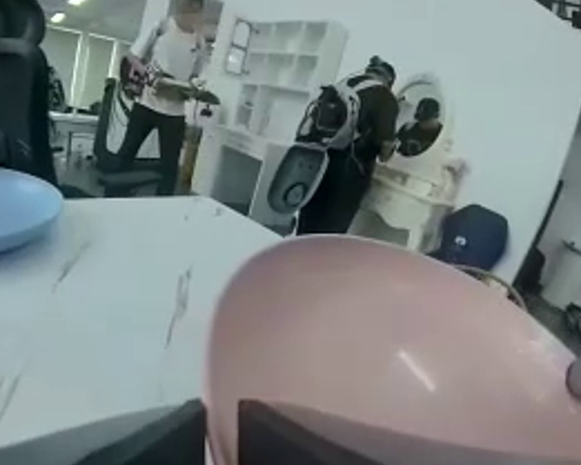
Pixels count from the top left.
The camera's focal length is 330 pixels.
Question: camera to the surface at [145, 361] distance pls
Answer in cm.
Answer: 21.8

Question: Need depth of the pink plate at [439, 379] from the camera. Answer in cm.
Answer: 16.6

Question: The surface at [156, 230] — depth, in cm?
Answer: 44.0

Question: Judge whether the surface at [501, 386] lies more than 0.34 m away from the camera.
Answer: No.

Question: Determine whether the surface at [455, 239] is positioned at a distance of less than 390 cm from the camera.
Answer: Yes.

